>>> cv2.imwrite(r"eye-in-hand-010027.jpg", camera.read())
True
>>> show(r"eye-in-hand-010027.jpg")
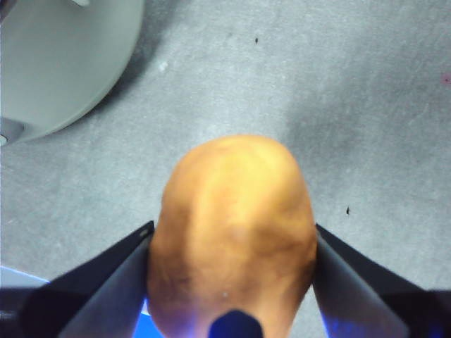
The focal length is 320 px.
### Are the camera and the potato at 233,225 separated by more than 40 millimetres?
Yes.

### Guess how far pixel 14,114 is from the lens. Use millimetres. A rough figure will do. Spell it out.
Two hundred thirteen millimetres.

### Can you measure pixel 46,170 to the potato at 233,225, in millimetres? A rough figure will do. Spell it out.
Two hundred seventy-two millimetres.

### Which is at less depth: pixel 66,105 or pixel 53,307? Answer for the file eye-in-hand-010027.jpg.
Pixel 53,307.

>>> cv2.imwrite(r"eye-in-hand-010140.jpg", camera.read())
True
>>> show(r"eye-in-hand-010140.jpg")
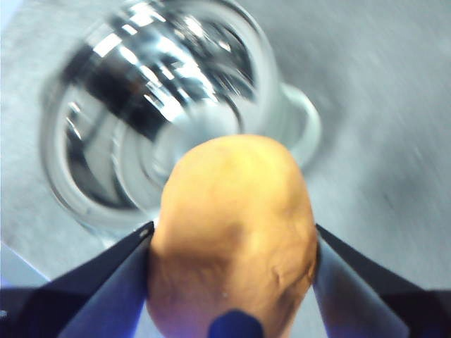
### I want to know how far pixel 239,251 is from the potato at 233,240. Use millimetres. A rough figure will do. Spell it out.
Four millimetres.

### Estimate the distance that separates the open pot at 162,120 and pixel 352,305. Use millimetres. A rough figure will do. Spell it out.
Three hundred thirty-three millimetres.

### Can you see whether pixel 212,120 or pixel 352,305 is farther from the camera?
Pixel 212,120.

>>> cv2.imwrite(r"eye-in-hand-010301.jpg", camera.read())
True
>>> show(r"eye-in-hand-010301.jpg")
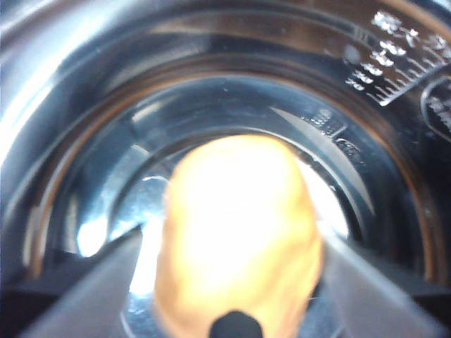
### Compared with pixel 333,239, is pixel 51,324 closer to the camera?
Yes.

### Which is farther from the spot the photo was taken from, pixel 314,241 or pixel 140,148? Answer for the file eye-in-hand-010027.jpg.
Pixel 140,148.

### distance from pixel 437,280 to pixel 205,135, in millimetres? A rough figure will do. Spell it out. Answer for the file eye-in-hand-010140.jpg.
Two hundred sixty-seven millimetres.

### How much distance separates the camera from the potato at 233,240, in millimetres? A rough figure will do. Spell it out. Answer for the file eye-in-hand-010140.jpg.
Ninety-one millimetres.

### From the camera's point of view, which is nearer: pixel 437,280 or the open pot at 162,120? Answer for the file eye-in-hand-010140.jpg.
Pixel 437,280.

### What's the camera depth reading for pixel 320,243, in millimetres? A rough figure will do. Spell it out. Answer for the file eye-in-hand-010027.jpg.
One hundred eleven millimetres.

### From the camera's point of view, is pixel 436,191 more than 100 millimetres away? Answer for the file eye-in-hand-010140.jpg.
Yes.

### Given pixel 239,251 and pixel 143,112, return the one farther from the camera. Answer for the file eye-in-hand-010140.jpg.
Pixel 143,112.

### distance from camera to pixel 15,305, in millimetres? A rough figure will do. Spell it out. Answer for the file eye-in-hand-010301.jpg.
Sixty-two millimetres.

